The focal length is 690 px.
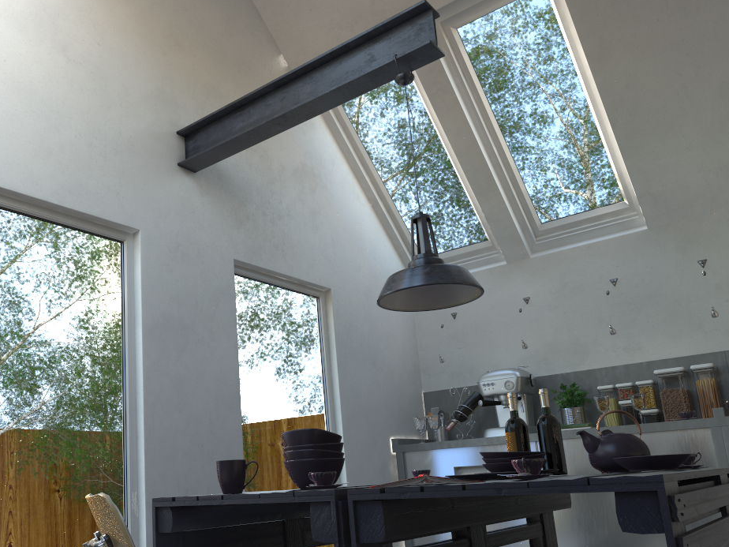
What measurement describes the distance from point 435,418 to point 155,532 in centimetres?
306

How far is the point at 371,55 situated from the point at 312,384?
215 cm

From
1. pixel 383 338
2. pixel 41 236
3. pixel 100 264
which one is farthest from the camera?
pixel 383 338

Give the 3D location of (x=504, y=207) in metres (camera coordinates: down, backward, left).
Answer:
(-0.46, -5.18, -0.99)

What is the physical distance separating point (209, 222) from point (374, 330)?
173 cm

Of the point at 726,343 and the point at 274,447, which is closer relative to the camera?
the point at 274,447

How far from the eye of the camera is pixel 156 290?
3453 millimetres

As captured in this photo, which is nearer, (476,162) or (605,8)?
(605,8)

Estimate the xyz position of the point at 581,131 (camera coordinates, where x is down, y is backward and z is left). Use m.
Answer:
(-0.93, -4.89, -1.42)

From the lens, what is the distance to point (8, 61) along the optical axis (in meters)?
3.04

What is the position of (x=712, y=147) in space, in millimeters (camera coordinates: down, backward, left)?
(-744, -4536, -2075)

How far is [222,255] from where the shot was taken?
395cm

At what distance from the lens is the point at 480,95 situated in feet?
16.1

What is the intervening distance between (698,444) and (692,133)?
1859 millimetres

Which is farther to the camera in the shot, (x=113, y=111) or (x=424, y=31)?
(x=113, y=111)

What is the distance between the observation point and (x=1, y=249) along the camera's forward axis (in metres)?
2.86

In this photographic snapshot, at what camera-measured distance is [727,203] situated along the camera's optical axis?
4699 mm

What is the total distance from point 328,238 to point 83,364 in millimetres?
2254

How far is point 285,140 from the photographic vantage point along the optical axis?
4784 mm

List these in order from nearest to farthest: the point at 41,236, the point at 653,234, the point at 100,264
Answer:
1. the point at 41,236
2. the point at 100,264
3. the point at 653,234

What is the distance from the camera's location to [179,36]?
4.10 meters

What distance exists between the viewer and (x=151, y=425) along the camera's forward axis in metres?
3.21

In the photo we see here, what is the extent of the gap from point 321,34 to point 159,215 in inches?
77.6
